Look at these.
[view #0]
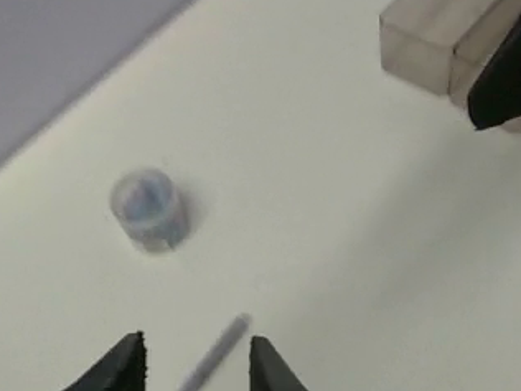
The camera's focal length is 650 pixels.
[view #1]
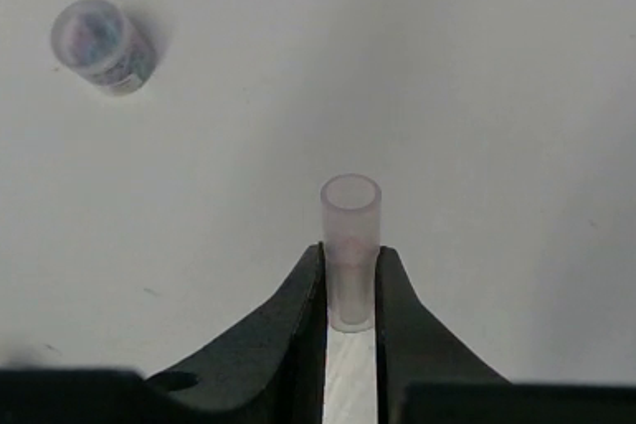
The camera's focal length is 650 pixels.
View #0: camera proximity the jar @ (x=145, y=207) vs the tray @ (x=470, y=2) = The jar
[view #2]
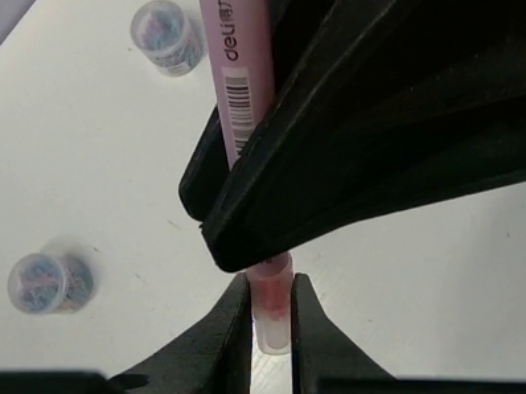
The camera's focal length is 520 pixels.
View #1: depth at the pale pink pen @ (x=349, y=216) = 13 cm
